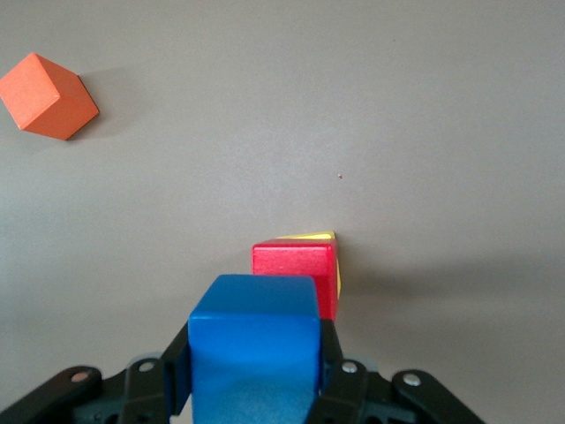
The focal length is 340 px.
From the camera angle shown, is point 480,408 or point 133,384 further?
point 480,408

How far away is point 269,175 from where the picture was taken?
11.94 inches

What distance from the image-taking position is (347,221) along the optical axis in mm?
292

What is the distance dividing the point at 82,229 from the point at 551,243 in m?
0.416

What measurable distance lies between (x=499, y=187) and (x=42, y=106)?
0.386 meters

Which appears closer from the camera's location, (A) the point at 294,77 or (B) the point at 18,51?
(A) the point at 294,77

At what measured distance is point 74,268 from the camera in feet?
1.115

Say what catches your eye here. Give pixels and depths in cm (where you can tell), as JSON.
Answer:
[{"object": "red block", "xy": [295, 269]}, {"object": "yellow cube", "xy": [308, 236]}, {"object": "blue block", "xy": [254, 350], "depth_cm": 12.9}]

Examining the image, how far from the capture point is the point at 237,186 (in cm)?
30.9

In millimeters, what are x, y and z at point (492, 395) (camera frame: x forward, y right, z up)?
(271, 166, -146)

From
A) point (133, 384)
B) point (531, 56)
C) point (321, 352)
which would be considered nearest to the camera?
point (133, 384)

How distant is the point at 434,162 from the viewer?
27.9 centimetres

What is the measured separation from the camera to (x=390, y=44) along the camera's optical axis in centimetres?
28.4

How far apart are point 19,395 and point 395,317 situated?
0.389m

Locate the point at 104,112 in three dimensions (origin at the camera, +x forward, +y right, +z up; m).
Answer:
(0.332, -0.177, 0.099)

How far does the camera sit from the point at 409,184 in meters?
0.282

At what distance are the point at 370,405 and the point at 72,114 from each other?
1.116 ft

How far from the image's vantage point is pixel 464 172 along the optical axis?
0.900 ft
